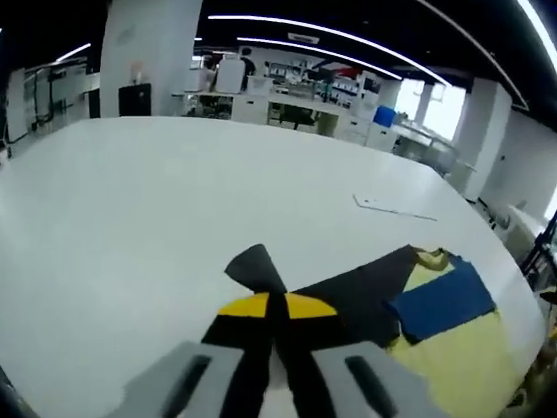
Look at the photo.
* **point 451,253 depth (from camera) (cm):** 38.5
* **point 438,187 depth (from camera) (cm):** 78.1
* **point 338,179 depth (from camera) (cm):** 59.8
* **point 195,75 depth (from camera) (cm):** 188.0
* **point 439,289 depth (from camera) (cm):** 29.1
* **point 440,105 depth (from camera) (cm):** 405.0
